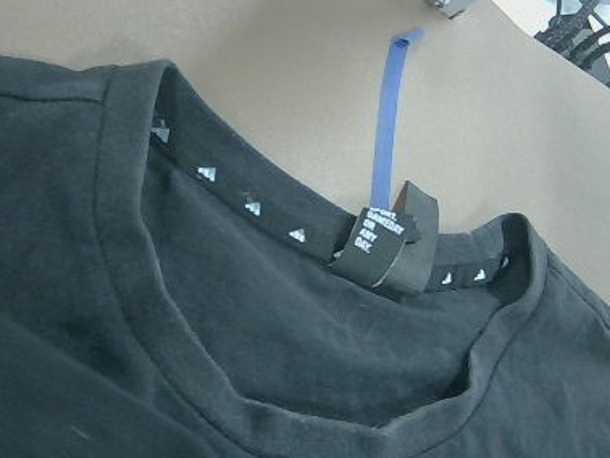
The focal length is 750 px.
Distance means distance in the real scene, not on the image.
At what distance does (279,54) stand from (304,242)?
7.9 cm

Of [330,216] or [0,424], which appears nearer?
[0,424]

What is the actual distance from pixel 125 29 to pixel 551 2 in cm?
44.8

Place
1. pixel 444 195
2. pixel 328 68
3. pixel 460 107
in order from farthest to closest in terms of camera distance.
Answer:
pixel 460 107 > pixel 444 195 > pixel 328 68

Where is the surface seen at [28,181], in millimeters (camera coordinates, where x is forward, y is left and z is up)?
(215, 80, 14)

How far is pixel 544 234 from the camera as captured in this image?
36.7 centimetres

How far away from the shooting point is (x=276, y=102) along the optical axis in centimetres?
28.9

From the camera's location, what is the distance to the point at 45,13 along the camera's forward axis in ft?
0.787

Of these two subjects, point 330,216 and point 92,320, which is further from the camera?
point 330,216

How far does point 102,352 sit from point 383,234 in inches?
4.55

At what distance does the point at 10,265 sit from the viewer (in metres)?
0.206

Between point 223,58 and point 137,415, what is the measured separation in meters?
0.134

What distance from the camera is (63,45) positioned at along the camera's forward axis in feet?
0.790

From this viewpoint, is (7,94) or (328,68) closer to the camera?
(7,94)

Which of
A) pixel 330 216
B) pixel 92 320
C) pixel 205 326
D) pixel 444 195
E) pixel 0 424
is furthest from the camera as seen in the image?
pixel 444 195

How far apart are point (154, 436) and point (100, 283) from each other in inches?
1.84

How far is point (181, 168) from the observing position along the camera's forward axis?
0.251 metres

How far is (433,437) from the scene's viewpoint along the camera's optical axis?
10.95 inches

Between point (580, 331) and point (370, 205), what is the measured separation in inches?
4.82

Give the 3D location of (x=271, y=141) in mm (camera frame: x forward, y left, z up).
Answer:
(282, 13, 33)

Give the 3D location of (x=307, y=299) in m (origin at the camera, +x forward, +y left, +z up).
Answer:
(0.264, -0.001, -0.025)

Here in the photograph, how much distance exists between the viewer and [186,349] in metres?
0.227

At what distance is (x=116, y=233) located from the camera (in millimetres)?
221
